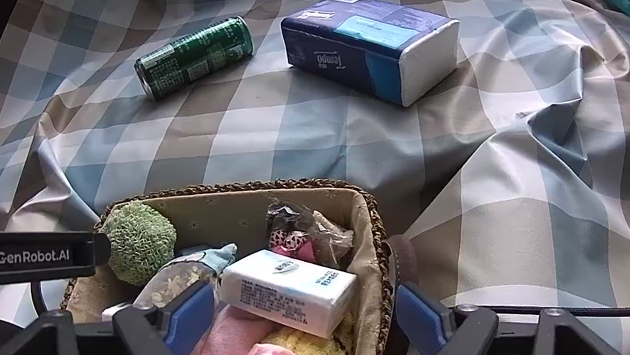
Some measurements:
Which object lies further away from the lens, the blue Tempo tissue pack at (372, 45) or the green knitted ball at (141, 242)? The farther one is the blue Tempo tissue pack.
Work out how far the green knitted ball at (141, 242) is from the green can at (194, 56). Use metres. Somewhere around 0.247 m.
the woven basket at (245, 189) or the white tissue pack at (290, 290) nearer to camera The white tissue pack is closer to the camera.
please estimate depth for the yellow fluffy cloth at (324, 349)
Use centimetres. Looks like 22.1 cm.
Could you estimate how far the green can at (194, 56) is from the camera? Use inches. 16.9 in from the camera.
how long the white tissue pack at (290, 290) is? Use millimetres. Roughly 80 mm at its longest.
